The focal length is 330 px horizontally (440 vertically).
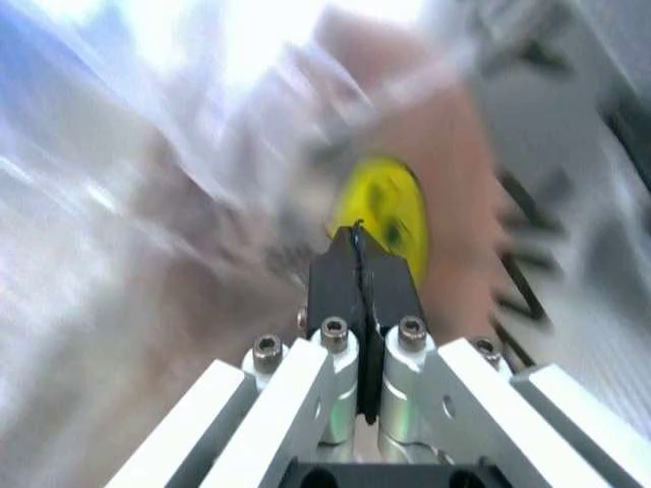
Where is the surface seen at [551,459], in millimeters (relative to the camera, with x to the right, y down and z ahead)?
(39, 27, 56)

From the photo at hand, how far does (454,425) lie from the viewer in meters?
0.073

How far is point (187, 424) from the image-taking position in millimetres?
66

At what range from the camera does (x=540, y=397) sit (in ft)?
0.229

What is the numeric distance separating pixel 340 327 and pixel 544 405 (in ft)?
0.158

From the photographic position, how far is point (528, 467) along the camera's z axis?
56 millimetres

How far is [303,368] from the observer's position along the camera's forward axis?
74 mm

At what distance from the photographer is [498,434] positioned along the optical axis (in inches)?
2.37

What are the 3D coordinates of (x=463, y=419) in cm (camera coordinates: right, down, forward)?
(2.9, 2.7, 7.0)

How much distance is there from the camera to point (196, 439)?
6.3cm

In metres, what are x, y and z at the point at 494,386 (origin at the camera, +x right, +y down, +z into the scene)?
(0.034, 0.021, 0.067)

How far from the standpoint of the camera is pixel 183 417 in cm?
6.8

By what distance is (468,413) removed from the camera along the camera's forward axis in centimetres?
6.7
